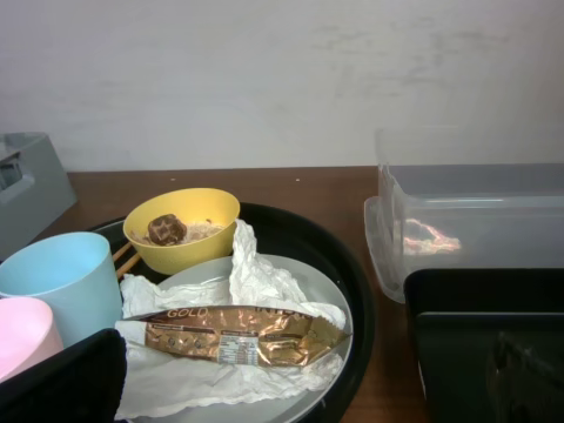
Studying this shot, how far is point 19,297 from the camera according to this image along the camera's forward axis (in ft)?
0.831

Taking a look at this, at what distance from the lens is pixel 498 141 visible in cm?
43.8

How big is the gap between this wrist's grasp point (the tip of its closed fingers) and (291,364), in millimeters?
194

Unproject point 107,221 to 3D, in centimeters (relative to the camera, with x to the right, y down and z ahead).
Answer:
(-23.1, 1.3, 52.1)

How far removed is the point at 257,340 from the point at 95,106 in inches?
20.18

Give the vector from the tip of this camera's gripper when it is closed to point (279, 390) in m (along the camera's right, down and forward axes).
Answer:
(-0.007, 0.091, 0.173)

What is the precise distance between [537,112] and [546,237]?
0.348 meters

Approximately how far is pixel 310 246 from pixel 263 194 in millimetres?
156

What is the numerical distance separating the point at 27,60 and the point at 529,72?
74.1 cm

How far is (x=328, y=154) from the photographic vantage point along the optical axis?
61.3 centimetres

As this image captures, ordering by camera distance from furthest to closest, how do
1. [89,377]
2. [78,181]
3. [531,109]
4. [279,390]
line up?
[78,181] > [531,109] > [279,390] > [89,377]

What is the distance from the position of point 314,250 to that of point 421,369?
0.183 metres

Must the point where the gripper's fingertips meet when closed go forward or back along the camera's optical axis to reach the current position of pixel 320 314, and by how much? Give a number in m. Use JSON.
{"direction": "forward", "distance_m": 0.207}

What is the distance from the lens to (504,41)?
0.501 m

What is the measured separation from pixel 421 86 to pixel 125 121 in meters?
0.464

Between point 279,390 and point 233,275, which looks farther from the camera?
point 233,275

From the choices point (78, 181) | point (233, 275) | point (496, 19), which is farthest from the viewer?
point (78, 181)

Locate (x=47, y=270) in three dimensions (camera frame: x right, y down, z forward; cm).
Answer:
(-19.2, 4.9, 32.4)

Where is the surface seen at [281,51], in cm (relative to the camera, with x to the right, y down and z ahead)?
(0.0, -22.9, 54.4)

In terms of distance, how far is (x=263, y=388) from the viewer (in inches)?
10.68

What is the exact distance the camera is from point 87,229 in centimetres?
46.1

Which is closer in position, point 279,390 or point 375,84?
point 279,390

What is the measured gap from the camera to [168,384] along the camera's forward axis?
0.929 ft

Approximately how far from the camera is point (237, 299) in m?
0.312

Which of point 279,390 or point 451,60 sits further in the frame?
point 451,60

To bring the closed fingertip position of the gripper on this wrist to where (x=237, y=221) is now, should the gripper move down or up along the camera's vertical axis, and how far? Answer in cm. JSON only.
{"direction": "up", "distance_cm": 2.6}

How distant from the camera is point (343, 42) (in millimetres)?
529
